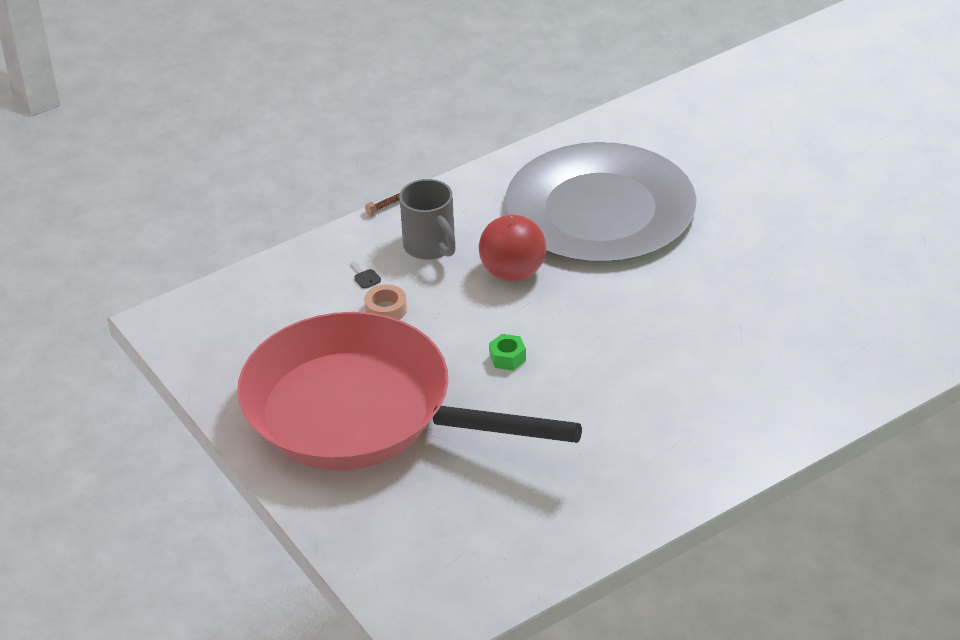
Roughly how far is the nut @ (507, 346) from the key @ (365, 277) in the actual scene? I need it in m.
Estimated: 0.22 metres.

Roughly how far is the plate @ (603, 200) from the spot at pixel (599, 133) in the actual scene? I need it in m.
Estimated: 0.15 metres.

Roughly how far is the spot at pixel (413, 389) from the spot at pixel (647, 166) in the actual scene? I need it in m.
Estimated: 0.50 metres.

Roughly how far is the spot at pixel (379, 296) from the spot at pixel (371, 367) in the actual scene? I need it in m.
Estimated: 0.12 metres.

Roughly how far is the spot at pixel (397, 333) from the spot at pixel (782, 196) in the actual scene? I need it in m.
Estimated: 0.56 metres.

